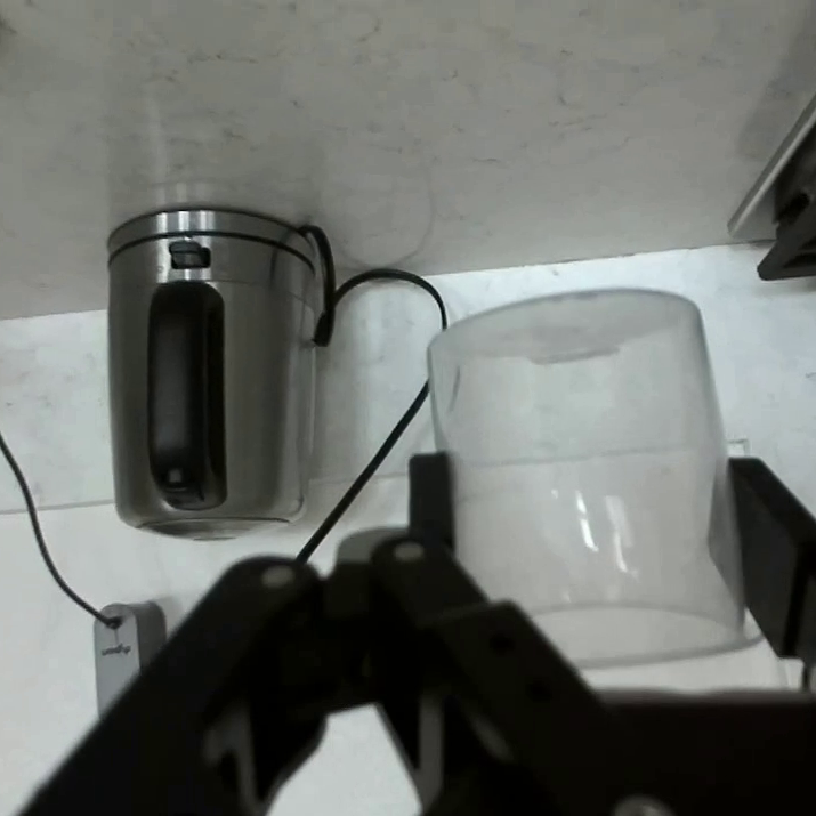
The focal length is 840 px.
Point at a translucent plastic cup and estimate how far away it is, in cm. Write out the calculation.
Position in the image: (578, 423)
Endpoints: (557, 296), (616, 664)
Span in the image = √((616 - 557)² + (664 - 296)²) = 373 px
Actual span ≈ 6.8 cm
Depth = focal length × actual span / span in the image = 840 × 6.8 / 373 = 15.3 cm
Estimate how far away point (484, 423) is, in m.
0.158
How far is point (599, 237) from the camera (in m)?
0.613
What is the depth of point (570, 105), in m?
0.438
